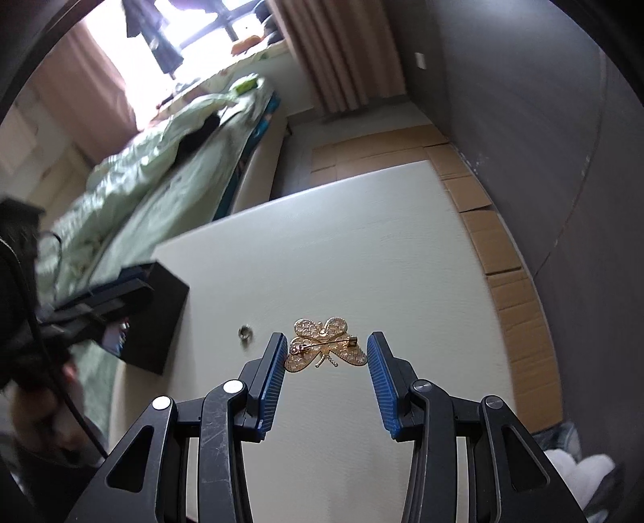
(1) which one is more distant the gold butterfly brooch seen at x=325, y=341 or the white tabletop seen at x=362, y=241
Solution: The white tabletop
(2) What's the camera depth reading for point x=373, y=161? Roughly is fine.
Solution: 99 cm
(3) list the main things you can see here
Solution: A white table, a gold brooch, a small silver ring-like item, a black gripper, a bed, curtains and flattened cardboard.
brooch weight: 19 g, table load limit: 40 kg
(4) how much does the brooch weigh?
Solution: 19 g
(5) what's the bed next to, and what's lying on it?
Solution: The bed is next to the window and has a pale green, shiny cover on it.
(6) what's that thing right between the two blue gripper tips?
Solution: It's a gold butterfly-shaped brooch.
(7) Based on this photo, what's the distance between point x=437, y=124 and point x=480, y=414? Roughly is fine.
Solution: 131 cm
